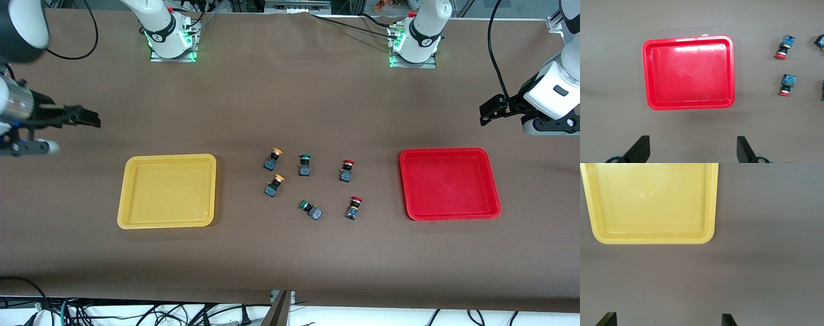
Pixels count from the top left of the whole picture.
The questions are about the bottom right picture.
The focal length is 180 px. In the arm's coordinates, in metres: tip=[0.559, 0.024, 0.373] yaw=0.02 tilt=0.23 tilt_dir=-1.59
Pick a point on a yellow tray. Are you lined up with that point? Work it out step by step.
Yellow tray: at (649, 239)
Where the gripper would land: (678, 228)
Offset right in the picture ≈ -0.082 m
Offset up in the picture ≈ -0.026 m
Picture right, in the arm's axes = (cos(yaw), sin(yaw)) = (cos(0.02), sin(0.02)) = (1.000, 0.020)
Picture up, in the arm's axes = (-sin(yaw), cos(yaw)) = (-0.020, 1.000)
Move = offset right · picture right + offset up · picture up = -0.082 · (1.000, 0.020) + (-0.026) · (-0.020, 1.000) = (-0.081, -0.028) m
New position = tip + move = (0.559, 0.024) + (-0.081, -0.028) = (0.478, -0.004) m
Distance to move = √((-0.081)² + (-0.028)²) = 0.086 m
Lined up (within 0.02 m)? 0.086 ≥ 0.02, so no
